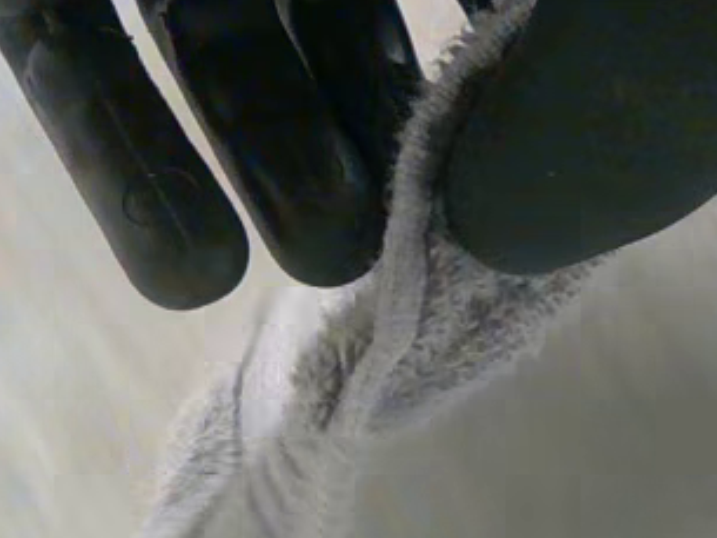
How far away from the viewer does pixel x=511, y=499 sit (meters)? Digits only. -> 0.562
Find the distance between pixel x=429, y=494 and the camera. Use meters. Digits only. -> 0.560
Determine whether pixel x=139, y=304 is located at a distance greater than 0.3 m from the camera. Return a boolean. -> True
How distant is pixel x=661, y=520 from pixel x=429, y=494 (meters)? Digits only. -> 0.150
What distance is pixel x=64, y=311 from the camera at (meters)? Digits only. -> 0.553
